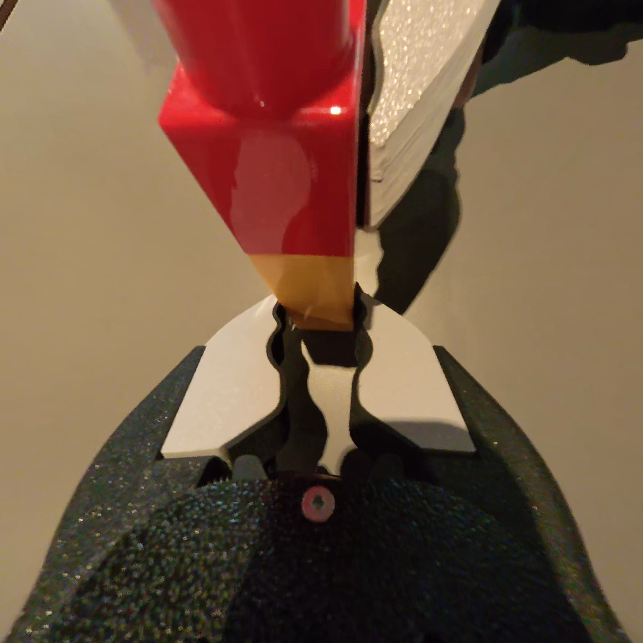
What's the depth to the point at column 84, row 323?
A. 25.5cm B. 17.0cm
B.
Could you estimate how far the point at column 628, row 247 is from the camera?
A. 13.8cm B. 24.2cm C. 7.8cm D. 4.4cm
A.
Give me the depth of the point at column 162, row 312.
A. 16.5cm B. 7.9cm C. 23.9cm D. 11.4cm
A.
